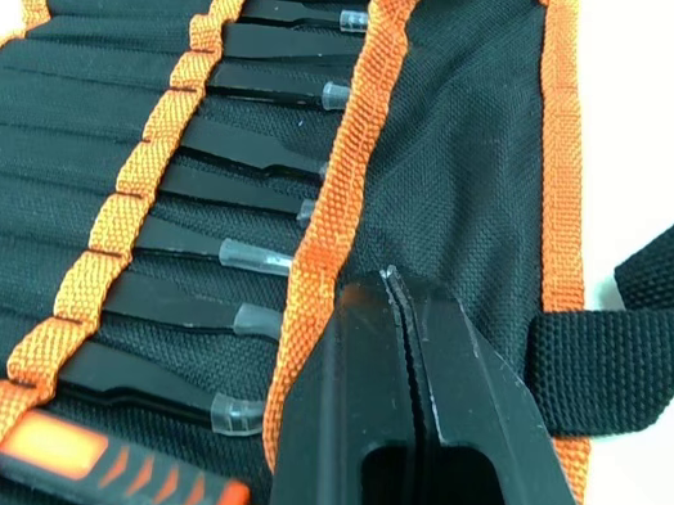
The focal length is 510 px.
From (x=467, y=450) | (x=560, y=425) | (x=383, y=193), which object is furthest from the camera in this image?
(x=383, y=193)

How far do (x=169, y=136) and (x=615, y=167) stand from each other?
0.108 meters

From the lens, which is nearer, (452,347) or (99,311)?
(452,347)

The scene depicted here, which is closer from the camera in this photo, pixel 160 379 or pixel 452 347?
pixel 452 347

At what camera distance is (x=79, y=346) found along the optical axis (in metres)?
0.100

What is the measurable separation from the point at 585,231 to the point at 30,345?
117mm

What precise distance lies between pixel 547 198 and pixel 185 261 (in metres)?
0.081

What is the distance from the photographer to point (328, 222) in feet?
0.351

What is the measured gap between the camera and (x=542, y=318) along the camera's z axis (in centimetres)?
9.7

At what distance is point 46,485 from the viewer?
3.29 inches

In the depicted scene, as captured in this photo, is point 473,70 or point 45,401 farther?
point 473,70

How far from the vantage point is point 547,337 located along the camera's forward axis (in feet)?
0.311

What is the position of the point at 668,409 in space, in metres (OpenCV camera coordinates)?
(0.059, 0.028, 0.090)

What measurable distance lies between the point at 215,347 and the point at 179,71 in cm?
8.3

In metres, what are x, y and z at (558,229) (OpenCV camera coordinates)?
(0.048, -0.005, 0.109)

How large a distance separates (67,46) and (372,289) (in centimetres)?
13.0

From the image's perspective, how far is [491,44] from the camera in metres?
0.133

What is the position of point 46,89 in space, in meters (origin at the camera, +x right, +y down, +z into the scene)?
(-0.083, -0.047, 0.143)

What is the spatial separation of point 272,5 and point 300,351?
0.358 ft

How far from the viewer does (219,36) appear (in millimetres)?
144

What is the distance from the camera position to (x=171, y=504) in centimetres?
8.1

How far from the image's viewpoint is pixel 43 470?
0.276ft

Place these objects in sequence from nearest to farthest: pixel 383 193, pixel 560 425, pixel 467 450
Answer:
pixel 467 450 → pixel 560 425 → pixel 383 193
